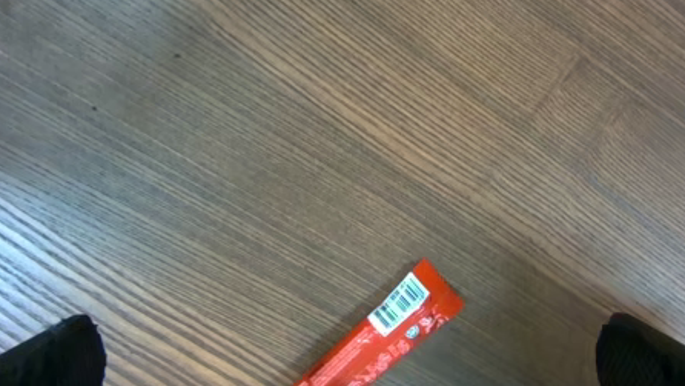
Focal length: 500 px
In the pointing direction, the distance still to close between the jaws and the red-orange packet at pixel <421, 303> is 12.9 centimeters.
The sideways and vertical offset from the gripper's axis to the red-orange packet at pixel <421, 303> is 3.5 centimeters to the right and 10.5 centimeters down.
